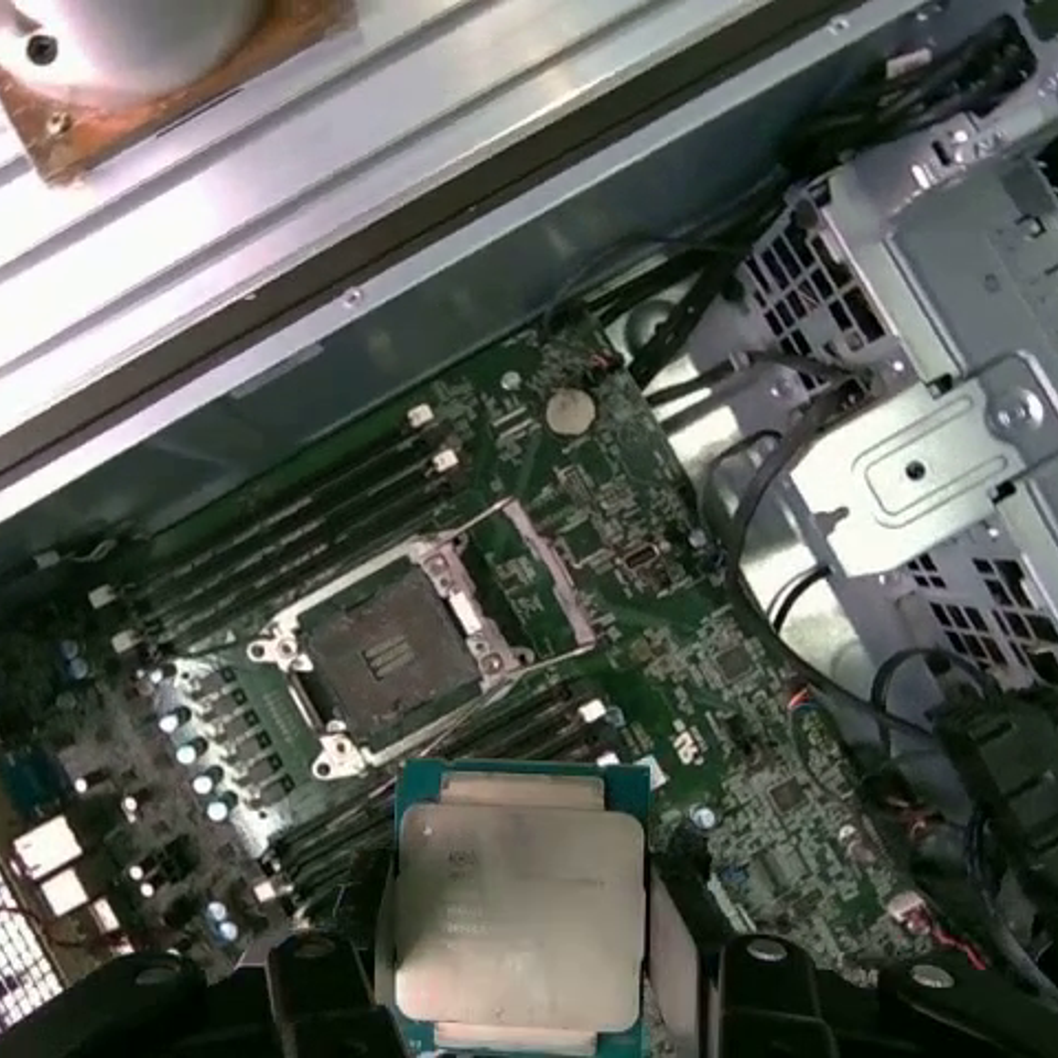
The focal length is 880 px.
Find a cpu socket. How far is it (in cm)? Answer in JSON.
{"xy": [393, 651], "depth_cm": 36.2}
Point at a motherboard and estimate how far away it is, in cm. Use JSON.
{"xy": [477, 574], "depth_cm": 36.5}
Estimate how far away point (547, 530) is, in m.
0.364
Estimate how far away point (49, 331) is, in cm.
39.1
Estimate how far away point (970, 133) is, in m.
0.256
